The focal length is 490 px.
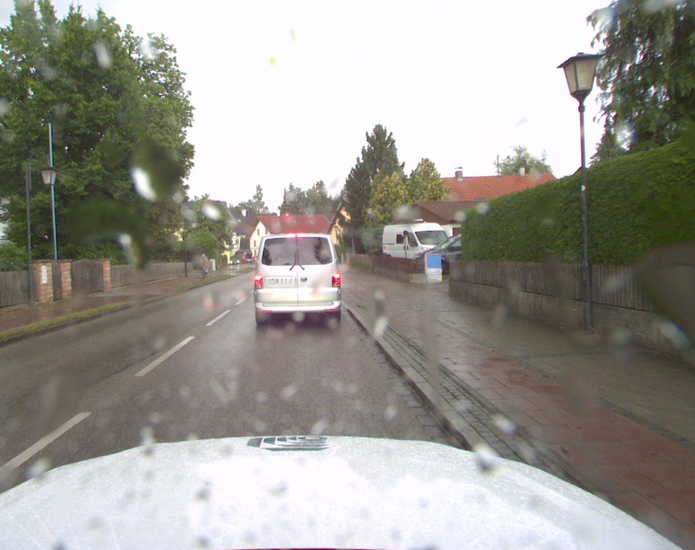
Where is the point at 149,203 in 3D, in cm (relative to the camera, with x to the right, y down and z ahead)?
(-962, -337, 2229)

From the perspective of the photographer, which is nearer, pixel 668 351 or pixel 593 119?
pixel 668 351

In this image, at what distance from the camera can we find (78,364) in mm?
6567

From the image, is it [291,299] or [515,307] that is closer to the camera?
[291,299]

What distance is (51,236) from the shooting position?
1946 centimetres

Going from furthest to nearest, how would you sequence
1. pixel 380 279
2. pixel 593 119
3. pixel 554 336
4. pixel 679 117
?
pixel 380 279 > pixel 593 119 > pixel 679 117 > pixel 554 336

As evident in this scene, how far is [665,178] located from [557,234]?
8.84ft

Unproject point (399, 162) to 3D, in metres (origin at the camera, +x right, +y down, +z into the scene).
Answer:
(3.56, -8.19, 36.47)

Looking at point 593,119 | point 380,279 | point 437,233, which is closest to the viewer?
point 593,119

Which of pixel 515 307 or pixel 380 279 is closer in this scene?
pixel 515 307

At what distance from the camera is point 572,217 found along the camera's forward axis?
27.6 ft

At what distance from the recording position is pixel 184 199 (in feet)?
103

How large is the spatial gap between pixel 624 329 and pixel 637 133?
3.75 m

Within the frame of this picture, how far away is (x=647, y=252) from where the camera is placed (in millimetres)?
6759

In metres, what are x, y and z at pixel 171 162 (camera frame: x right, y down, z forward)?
(-10.10, -6.33, 26.41)

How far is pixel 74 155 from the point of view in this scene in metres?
20.7

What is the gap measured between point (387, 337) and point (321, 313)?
204 cm

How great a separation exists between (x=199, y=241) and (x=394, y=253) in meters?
28.6

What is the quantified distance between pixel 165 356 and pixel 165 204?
20.4 metres

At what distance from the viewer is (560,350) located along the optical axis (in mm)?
6804

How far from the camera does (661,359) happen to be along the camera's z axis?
635 centimetres

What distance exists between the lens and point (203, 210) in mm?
58240

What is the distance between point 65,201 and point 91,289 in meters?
4.32
